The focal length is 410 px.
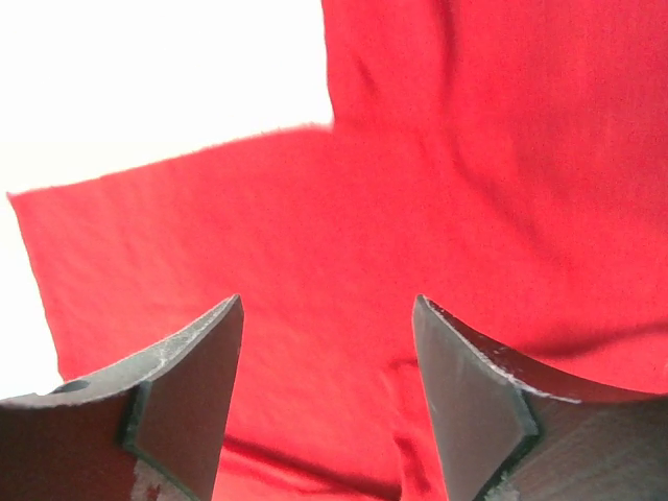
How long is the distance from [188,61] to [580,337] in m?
0.299

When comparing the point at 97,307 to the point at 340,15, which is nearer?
the point at 340,15

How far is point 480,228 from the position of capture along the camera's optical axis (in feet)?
0.719

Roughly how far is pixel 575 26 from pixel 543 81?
2.5 centimetres

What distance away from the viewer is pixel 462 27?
20.3cm

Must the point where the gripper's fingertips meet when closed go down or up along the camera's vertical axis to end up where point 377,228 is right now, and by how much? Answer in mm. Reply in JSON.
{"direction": "up", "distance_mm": 35}

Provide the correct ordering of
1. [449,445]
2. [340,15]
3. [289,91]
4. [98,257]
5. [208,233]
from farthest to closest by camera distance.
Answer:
[98,257], [208,233], [289,91], [340,15], [449,445]

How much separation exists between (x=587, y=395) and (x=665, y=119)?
17.3cm

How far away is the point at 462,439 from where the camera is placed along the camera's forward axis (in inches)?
3.77

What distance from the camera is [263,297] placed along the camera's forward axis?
297 mm

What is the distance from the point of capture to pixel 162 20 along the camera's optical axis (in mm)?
286

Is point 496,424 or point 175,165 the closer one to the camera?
point 496,424

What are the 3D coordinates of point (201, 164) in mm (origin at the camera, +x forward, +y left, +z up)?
(297, 95, 63)

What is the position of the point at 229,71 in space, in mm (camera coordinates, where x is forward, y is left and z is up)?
(270, 69, 120)

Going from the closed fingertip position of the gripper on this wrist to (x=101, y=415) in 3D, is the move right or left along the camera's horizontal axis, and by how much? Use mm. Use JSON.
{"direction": "left", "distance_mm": 32}

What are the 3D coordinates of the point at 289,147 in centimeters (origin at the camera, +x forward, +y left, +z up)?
(26.2, 2.7, 6.7)

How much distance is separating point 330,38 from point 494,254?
154 mm

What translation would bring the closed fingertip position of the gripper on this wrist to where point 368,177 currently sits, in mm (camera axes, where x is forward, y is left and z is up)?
(93, -24, 64)

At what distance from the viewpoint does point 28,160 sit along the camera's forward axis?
39.3 centimetres

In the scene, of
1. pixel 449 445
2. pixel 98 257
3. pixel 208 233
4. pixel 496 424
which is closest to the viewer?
pixel 496 424

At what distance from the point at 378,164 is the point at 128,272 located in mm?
250

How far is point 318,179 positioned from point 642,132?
166mm

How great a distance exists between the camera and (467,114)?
21.0cm

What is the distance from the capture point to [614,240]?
0.634ft

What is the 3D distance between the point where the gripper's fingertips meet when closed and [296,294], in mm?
136

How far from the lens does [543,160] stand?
7.83 inches

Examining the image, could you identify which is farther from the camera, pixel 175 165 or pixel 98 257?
pixel 98 257
